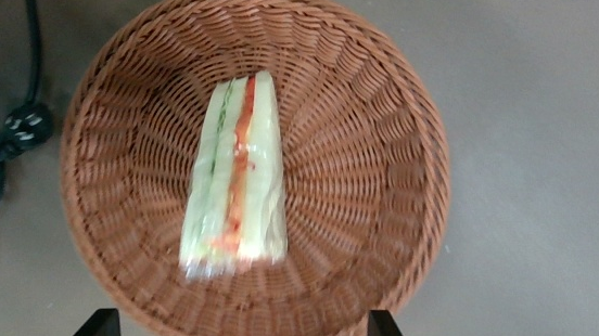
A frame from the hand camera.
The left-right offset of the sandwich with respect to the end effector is 15 mm left.
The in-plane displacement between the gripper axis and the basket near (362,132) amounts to 80 mm right and 61 mm up.
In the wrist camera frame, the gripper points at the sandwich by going up.
